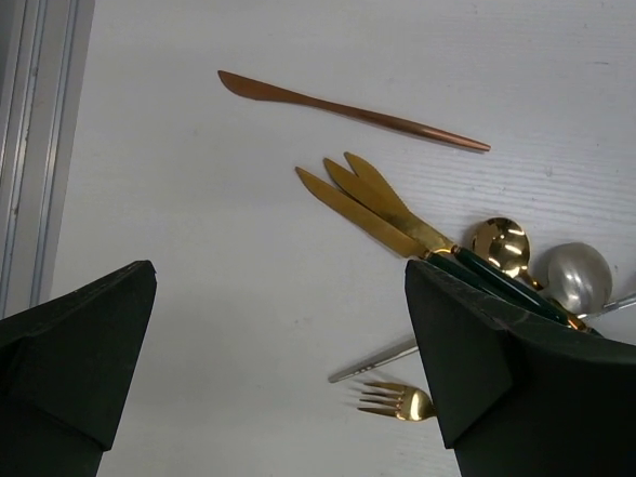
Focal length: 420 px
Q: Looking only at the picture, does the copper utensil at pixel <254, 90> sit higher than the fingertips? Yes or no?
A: Yes.
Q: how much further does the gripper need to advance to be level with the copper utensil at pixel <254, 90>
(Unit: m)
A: 0.21m.
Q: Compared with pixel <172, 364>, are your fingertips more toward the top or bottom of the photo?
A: Top.
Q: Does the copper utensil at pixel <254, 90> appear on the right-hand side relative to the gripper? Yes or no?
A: No.
